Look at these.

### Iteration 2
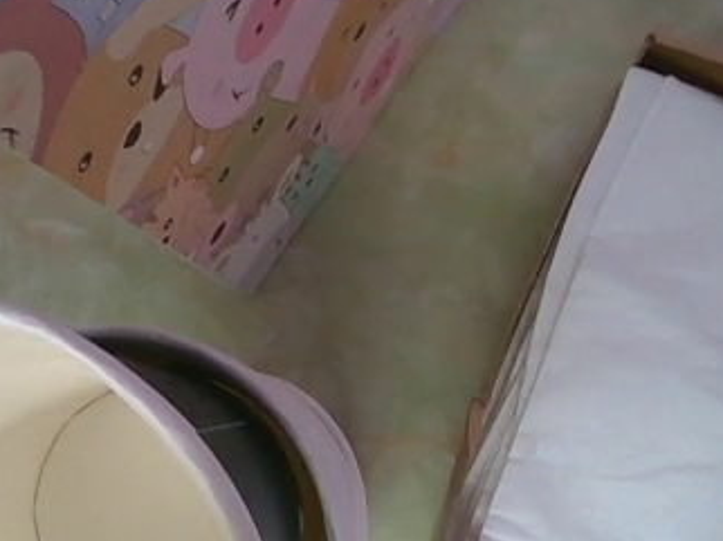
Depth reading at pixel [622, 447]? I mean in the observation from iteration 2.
31.7 cm

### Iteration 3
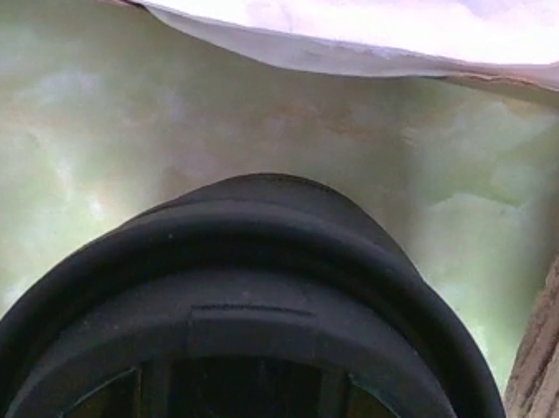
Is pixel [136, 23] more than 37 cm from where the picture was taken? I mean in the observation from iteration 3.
No
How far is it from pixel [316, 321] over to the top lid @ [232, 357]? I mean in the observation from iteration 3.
1.3 cm

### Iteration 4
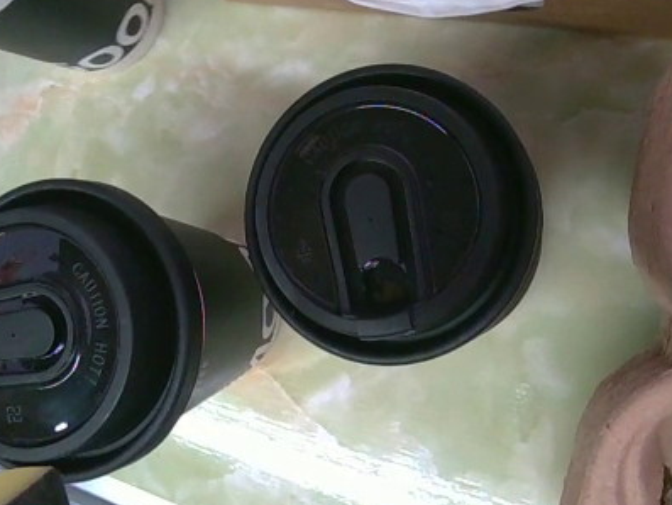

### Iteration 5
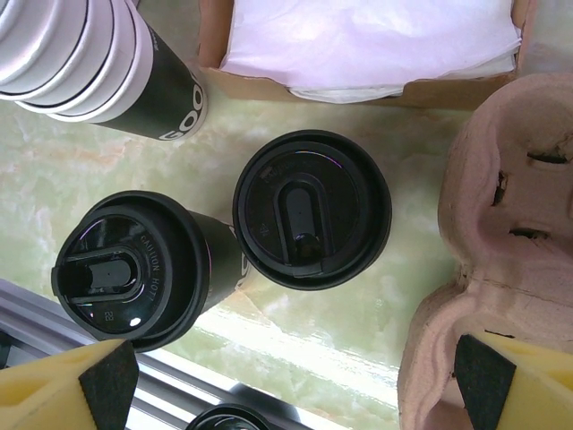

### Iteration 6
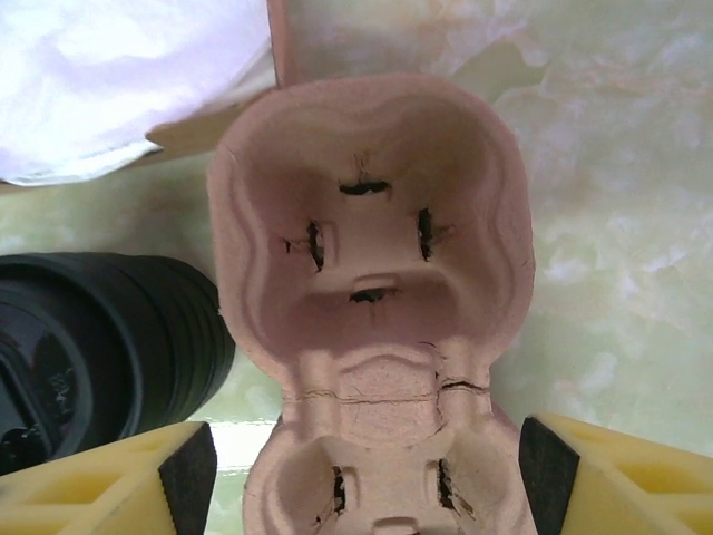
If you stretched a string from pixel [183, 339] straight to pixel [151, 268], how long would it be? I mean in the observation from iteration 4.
2.2 cm
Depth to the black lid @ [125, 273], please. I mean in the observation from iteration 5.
17.8 cm
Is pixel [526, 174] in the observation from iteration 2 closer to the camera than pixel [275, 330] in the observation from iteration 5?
No
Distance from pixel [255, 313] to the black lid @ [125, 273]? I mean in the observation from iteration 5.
13.2 cm
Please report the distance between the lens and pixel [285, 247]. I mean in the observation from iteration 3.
9.6 cm
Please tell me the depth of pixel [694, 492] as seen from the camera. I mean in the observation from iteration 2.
31.3 cm
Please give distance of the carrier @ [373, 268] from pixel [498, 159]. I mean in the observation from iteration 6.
6.9 cm
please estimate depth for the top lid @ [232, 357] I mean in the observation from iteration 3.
8.3 cm
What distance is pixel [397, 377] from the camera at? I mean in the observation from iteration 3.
8.2 cm
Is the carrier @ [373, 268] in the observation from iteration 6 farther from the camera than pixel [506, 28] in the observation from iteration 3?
Yes
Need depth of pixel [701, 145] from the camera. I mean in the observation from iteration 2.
32.9 cm
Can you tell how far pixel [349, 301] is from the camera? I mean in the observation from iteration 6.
18.7 cm
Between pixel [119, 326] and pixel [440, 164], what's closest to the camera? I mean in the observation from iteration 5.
Pixel [119, 326]
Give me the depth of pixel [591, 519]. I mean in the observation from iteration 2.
31.5 cm
